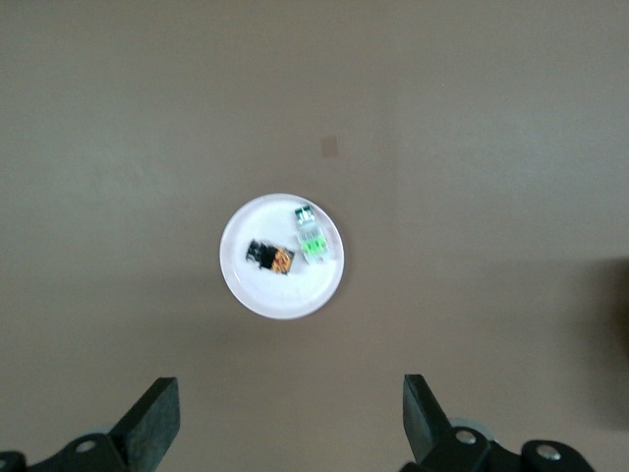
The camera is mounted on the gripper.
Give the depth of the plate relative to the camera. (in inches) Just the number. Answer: 23.0
